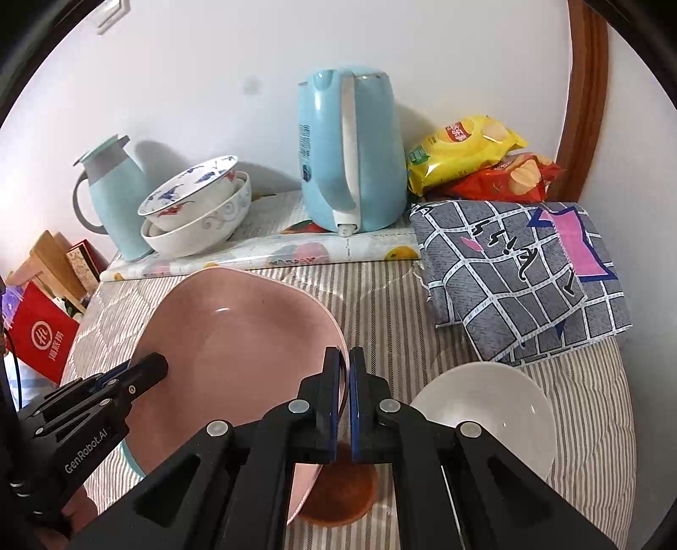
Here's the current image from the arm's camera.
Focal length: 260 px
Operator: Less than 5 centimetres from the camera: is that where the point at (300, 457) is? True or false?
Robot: False
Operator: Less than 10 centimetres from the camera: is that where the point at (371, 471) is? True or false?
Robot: False
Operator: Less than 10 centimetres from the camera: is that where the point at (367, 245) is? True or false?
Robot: False
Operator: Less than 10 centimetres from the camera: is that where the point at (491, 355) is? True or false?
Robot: False
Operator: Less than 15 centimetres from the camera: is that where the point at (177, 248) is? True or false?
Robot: False
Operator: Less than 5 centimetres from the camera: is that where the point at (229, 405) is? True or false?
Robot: False
